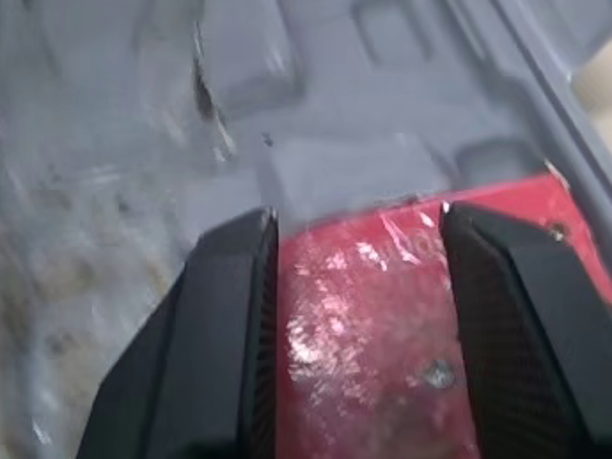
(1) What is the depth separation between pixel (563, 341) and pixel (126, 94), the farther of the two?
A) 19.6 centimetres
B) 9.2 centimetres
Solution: B)
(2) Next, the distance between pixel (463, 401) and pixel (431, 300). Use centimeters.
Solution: 1.5 centimetres
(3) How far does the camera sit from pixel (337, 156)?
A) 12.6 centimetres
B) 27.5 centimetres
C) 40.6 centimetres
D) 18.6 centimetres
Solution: A)
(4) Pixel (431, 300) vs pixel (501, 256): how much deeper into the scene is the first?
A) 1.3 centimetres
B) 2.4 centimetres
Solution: B)
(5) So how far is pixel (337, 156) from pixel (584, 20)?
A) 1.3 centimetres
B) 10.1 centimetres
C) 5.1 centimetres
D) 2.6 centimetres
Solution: C)
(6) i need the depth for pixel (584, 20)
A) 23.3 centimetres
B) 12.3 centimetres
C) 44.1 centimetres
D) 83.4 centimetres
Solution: B)
